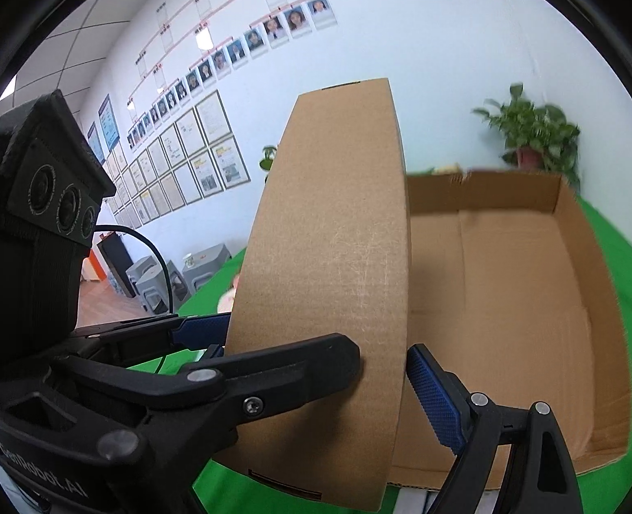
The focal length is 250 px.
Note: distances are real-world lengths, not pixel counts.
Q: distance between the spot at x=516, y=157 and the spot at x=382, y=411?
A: 1.11 meters.
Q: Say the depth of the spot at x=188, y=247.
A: 2.09 meters.
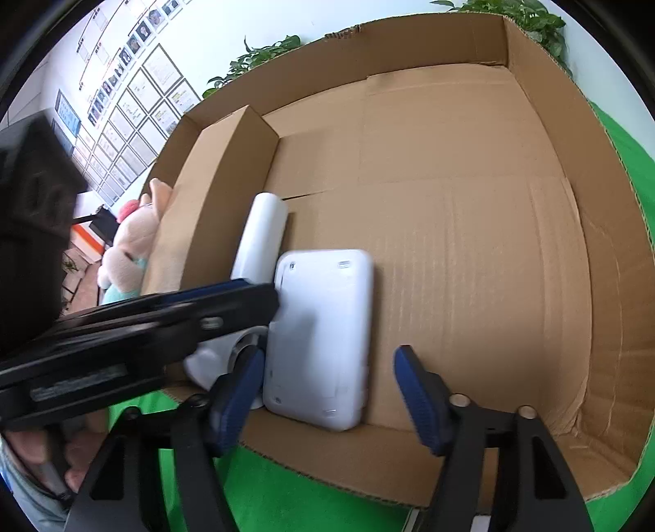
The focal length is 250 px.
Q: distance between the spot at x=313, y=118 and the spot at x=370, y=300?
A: 0.22 meters.
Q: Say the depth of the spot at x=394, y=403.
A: 0.13 meters.
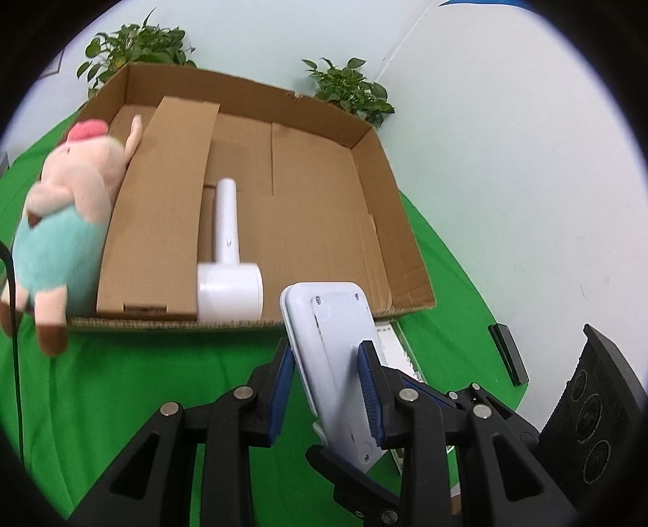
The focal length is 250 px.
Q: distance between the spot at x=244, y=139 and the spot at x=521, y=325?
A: 0.73 meters.
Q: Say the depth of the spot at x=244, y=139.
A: 0.32 meters.
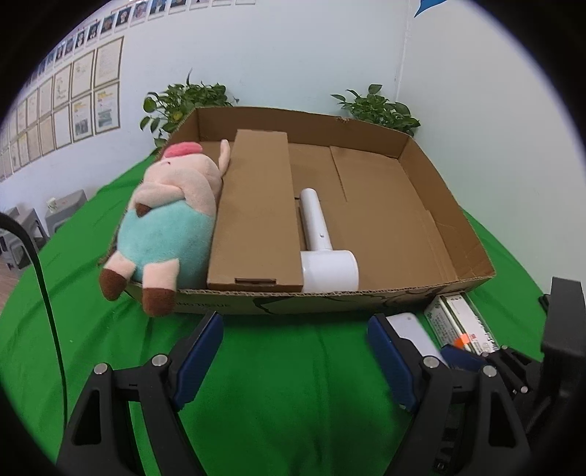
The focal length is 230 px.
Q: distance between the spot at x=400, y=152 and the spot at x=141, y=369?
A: 0.55 meters.
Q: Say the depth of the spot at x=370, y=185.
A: 0.37 meters.
